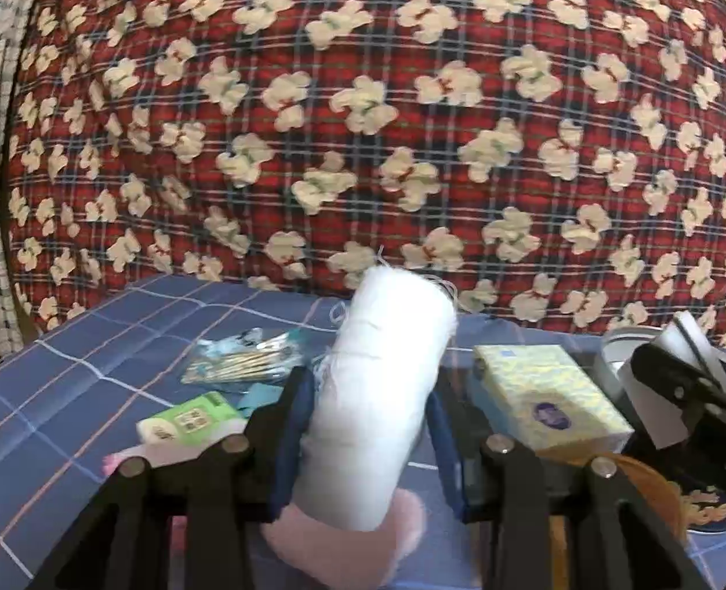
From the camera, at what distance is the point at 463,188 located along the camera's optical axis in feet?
1.300

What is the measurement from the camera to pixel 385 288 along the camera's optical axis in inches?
4.16

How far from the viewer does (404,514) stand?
15.7cm

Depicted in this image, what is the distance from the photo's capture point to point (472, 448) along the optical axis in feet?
0.245

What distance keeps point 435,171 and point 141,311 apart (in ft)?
1.313

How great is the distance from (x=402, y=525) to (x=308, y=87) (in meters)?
0.433

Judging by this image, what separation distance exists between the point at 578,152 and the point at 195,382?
1.612ft

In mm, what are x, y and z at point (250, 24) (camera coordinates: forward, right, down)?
(340, -145, -344)

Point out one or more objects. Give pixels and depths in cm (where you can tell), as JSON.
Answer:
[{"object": "yellow tissue pack", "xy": [545, 401], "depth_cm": 21.6}, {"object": "blue checked tablecloth", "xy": [58, 412]}, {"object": "green packet", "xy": [185, 419], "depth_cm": 20.6}, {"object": "red floral quilt", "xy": [377, 93], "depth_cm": 36.2}, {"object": "white gauze roll", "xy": [383, 388], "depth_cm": 9.4}]

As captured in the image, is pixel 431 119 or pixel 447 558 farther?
pixel 431 119

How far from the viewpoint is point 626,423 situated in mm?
191

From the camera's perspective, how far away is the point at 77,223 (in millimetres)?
505

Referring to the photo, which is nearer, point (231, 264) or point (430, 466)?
point (430, 466)

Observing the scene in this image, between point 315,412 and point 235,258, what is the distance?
0.439m

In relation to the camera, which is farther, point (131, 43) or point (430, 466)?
point (131, 43)

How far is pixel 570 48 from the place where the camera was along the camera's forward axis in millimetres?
302

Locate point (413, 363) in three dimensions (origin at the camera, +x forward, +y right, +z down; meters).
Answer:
(0.100, 0.014, 0.020)

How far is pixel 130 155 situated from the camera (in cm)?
44.6
